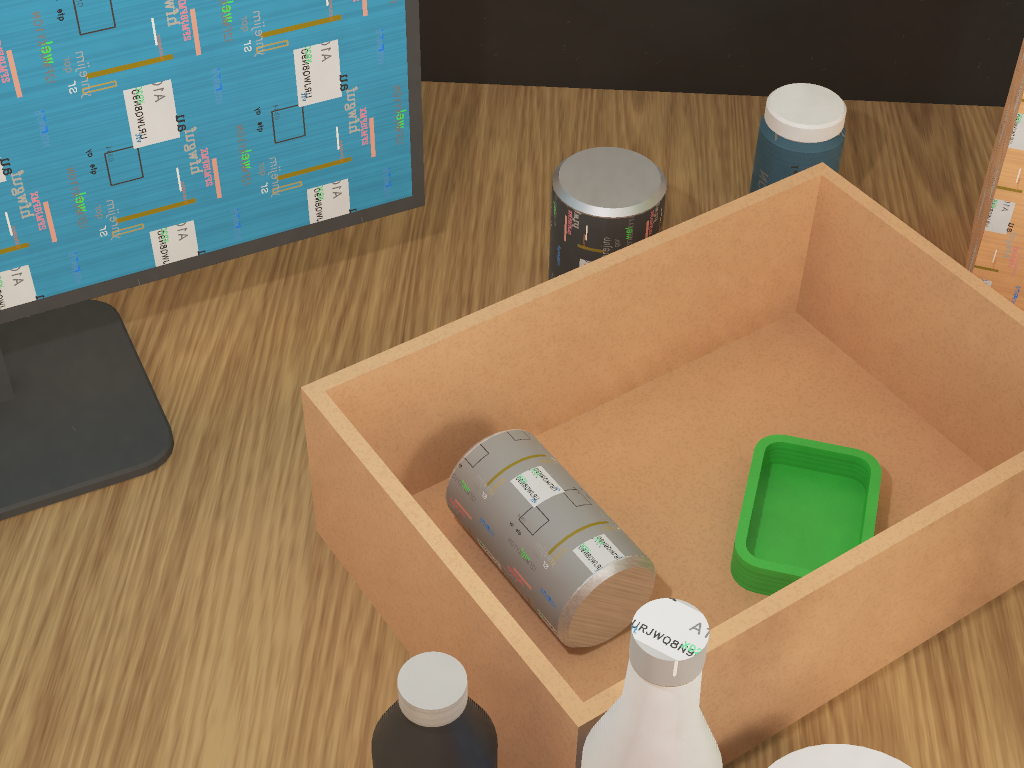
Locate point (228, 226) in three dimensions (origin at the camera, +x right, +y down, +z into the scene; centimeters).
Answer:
(-17.6, -9.8, 97.7)

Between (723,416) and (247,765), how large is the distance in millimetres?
377

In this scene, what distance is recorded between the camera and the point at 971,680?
870mm

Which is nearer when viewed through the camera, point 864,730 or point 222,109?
point 864,730

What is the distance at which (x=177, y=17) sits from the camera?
0.868 m

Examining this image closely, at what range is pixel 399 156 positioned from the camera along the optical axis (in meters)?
1.001

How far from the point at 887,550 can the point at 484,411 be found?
10.68 inches

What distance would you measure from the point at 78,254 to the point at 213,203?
8.6 centimetres

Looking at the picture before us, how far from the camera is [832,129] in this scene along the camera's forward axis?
1.082m

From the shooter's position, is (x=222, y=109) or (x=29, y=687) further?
(x=222, y=109)

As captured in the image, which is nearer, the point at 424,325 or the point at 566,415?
the point at 566,415

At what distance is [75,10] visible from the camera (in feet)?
2.752

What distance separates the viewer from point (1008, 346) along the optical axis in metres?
0.919

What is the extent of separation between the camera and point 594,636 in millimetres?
866

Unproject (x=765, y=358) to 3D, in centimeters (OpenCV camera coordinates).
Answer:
(16.9, -1.7, 105.0)

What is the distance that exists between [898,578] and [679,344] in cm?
26.5

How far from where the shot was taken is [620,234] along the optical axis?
1001 millimetres
